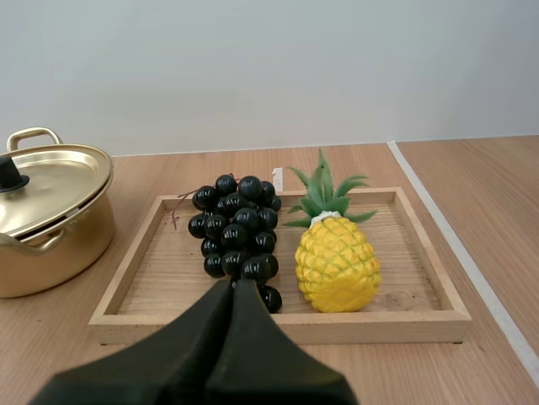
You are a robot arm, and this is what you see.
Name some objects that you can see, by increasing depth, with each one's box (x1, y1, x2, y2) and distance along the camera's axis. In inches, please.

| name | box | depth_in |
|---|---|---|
| yellow toy pineapple | [285, 150, 381, 312] | 8.1 |
| gold metal pot | [0, 128, 115, 297] | 10.0 |
| black grape bunch | [189, 175, 282, 313] | 10.0 |
| wooden tray | [89, 188, 471, 344] | 11.2 |
| gold pot lid | [0, 128, 112, 237] | 11.4 |

